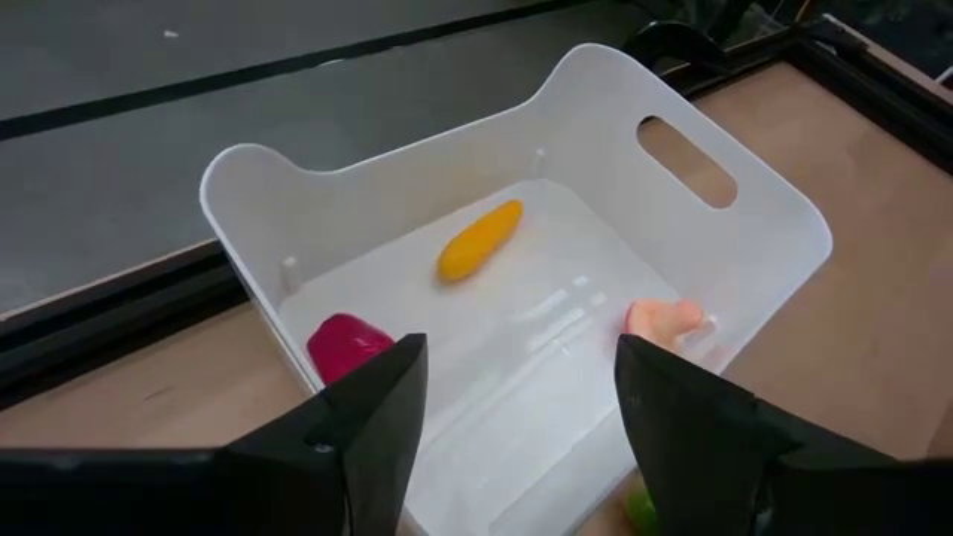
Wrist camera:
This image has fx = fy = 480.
- How far apart are the fingertips and the white bin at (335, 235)? Give it in m. No need to be exact.
- 0.12 m
